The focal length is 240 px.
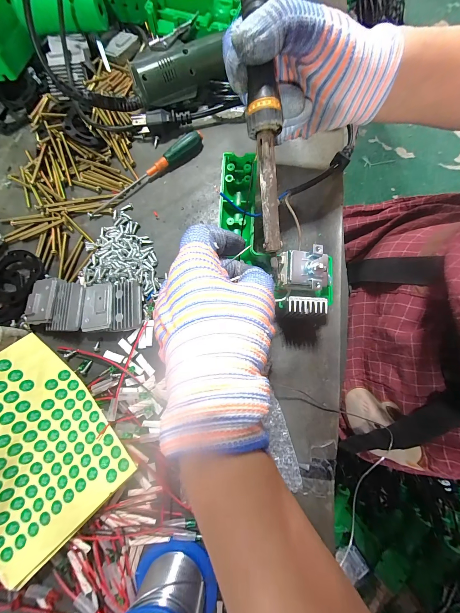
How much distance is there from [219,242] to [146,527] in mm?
239

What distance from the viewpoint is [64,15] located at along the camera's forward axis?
0.29 metres

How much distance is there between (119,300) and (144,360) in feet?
0.21

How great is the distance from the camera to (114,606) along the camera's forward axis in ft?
0.61

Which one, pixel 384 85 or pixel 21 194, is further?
pixel 21 194

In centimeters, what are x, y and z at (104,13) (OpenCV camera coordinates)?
(-15.9, -37.0, 30.6)

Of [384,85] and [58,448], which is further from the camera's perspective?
[58,448]

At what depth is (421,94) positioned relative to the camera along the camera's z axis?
0.672 feet

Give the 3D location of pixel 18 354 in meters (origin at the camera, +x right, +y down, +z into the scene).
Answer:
(-0.179, 0.041, 0.205)

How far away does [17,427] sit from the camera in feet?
0.67

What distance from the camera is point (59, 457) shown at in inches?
8.19

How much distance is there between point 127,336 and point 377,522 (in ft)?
2.87

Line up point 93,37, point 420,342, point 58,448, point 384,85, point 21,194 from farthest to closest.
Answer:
1. point 93,37
2. point 21,194
3. point 420,342
4. point 58,448
5. point 384,85

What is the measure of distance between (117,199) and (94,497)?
287 millimetres

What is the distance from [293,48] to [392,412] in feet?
1.20

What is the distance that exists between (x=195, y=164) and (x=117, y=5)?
261 millimetres

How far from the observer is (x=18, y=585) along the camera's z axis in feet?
0.61

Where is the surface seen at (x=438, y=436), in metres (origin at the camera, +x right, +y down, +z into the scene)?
(0.225, 0.140, 0.261)

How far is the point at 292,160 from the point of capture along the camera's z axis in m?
0.28

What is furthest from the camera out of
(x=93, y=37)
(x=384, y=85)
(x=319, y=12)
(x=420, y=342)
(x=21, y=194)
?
(x=93, y=37)

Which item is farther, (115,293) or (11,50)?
(11,50)

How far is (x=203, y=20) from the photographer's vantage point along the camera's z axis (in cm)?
32.8

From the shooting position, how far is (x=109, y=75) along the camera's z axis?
31.3 cm
